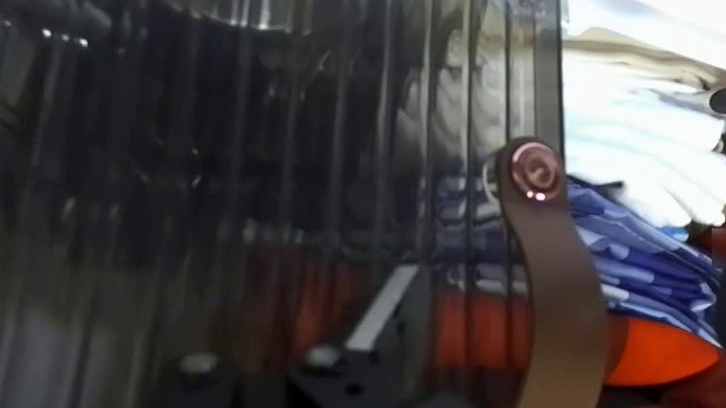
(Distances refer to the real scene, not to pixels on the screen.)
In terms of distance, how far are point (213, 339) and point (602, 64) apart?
7.40 inches

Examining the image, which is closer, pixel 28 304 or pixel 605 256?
pixel 28 304

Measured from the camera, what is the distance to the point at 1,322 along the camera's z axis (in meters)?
0.153

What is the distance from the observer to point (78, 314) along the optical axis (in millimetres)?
158

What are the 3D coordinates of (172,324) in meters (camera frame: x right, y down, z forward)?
(-0.043, 0.027, 0.164)

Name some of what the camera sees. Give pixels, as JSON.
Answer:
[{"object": "ribbed dark glass door", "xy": [208, 182]}]

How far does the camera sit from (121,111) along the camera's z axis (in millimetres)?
171

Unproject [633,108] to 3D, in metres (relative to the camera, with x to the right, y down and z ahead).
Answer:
(0.110, -0.039, 0.276)

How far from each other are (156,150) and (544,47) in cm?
11.1

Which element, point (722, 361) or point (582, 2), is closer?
point (582, 2)

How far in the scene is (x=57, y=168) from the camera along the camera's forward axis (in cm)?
16.4

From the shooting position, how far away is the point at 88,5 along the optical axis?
17.5cm

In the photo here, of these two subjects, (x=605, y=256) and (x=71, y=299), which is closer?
(x=71, y=299)

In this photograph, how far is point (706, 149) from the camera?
282 mm

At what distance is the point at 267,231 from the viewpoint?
17.5 centimetres

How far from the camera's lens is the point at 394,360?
0.116 metres

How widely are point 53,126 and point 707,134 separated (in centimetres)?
24.2

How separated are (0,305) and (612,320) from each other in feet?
0.676
